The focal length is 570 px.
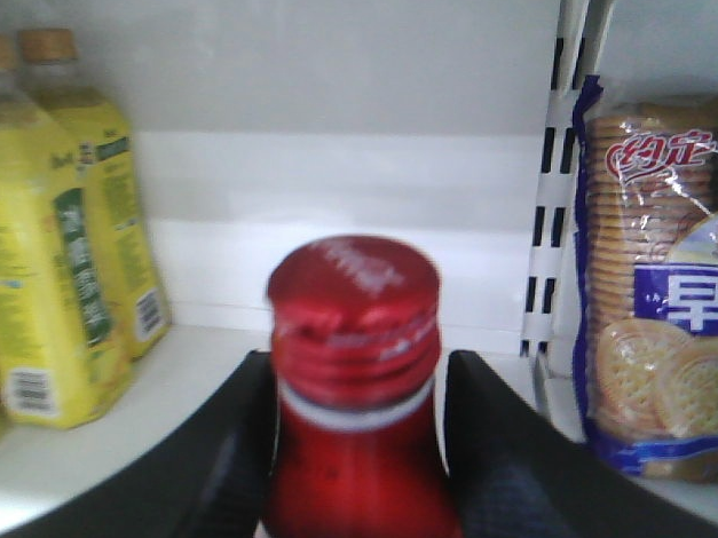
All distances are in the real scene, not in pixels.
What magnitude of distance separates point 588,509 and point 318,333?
1.70 inches

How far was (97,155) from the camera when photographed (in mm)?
351

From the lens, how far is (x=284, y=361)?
0.310ft

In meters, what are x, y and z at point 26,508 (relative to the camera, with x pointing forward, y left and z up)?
(0.299, 0.172, -0.124)

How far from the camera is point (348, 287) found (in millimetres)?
91

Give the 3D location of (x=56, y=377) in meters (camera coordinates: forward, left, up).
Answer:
(0.332, 0.174, -0.062)

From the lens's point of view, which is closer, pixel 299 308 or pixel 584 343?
pixel 299 308

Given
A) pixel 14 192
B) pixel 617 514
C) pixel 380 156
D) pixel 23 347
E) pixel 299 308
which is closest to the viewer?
pixel 617 514

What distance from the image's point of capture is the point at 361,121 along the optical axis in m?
0.37

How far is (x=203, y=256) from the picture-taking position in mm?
434

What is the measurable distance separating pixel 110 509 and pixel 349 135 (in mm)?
334

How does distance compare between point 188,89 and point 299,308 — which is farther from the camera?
point 188,89

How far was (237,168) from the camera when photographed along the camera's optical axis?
0.40 meters

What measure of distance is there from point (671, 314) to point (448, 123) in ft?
0.56

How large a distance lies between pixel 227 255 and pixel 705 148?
1.032 ft

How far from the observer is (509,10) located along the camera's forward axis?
1.075ft

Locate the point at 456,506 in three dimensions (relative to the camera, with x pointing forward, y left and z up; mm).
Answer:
(110, -19, -45)

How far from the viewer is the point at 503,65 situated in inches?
13.42

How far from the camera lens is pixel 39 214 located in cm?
29.5

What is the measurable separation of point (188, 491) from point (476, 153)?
0.33 m

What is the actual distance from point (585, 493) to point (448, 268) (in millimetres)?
333

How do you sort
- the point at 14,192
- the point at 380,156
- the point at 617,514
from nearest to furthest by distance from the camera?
the point at 617,514, the point at 14,192, the point at 380,156

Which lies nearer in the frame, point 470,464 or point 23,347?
point 470,464
